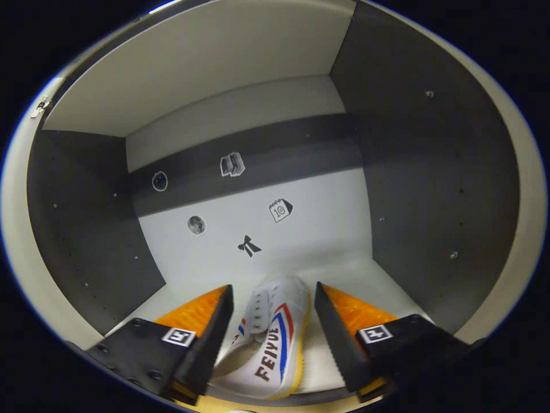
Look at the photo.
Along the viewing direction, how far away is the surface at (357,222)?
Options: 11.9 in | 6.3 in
11.9 in
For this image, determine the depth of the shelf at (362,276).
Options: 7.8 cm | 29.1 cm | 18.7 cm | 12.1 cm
29.1 cm
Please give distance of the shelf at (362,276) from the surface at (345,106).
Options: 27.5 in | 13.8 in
13.8 in
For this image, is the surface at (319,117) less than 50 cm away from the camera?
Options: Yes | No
Yes
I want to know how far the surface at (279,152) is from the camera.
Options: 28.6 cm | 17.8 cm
28.6 cm
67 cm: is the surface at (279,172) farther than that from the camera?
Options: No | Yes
No
